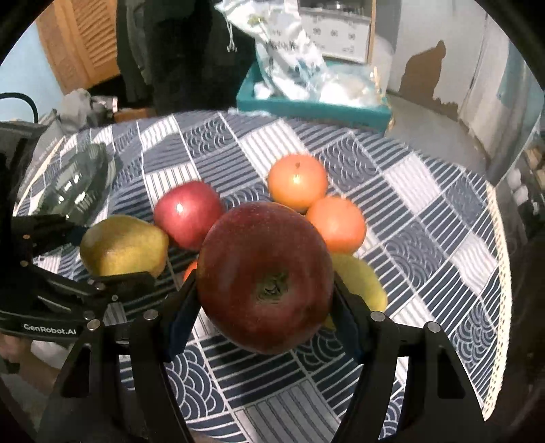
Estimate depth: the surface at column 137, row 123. 35.4 centimeters
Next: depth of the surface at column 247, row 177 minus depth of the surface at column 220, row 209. 7.7 centimeters
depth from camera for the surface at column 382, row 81 73.7 centimeters
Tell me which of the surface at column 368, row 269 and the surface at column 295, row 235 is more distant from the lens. the surface at column 368, row 269
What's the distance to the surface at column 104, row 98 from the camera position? 69.7 centimeters
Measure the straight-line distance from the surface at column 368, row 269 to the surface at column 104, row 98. 123.6 centimeters
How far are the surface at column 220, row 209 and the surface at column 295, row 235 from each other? 12.6 centimeters
